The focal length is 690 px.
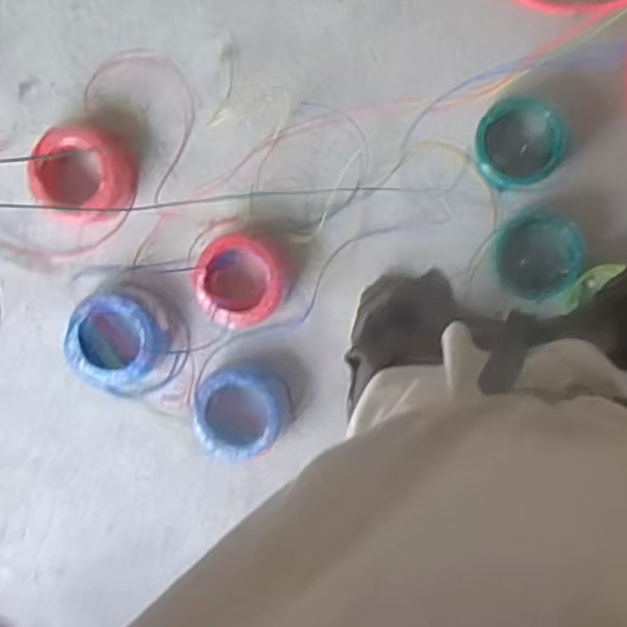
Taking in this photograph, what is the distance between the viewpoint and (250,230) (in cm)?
149.4

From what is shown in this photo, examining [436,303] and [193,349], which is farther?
[193,349]

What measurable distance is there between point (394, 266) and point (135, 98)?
66.6cm

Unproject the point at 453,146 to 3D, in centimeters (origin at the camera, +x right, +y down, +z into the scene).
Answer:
(27.8, -33.3, 132.7)

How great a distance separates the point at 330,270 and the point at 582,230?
516 mm

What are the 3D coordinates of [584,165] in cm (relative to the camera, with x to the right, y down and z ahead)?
(53.6, -29.4, 131.1)

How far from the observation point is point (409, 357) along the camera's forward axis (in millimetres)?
689

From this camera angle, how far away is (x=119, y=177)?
4.960 feet

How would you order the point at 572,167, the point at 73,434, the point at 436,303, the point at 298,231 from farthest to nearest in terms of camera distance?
the point at 73,434 → the point at 298,231 → the point at 572,167 → the point at 436,303

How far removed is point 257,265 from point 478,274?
1.497 feet

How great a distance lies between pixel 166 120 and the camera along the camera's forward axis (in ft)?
4.907

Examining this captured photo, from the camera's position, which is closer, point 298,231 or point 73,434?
point 298,231

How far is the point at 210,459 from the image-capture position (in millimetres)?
1548

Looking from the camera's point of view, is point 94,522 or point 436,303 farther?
point 94,522

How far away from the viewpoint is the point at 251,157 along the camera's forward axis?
4.844 feet

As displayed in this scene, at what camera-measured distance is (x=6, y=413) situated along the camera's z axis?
1709mm

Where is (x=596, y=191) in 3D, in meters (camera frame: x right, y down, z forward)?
(0.563, -0.244, 1.318)

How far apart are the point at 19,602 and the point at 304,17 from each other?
1502 mm

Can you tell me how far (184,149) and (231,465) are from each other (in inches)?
27.36

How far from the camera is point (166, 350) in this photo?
1561 millimetres

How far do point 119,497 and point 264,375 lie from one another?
52.0 cm

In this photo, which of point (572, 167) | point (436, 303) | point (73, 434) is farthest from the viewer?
point (73, 434)

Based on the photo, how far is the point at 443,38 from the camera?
1383 millimetres
